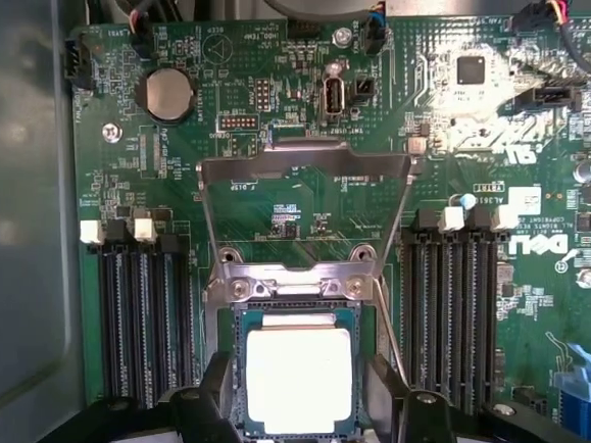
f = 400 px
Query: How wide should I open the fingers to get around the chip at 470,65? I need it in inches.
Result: Around 0.4 inches
